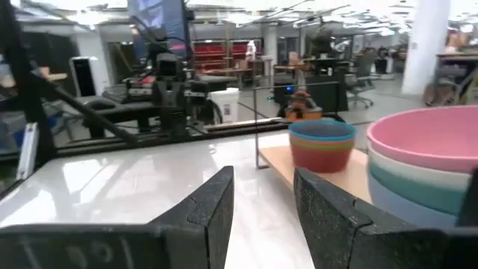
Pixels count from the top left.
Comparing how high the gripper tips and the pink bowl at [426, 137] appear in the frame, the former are lower.
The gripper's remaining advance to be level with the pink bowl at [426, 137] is 177 millimeters.
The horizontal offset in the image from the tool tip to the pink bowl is 214 millimeters right.
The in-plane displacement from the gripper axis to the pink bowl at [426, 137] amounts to 214 millimeters right and 50 millimeters down.
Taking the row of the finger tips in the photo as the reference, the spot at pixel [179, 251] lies below it.
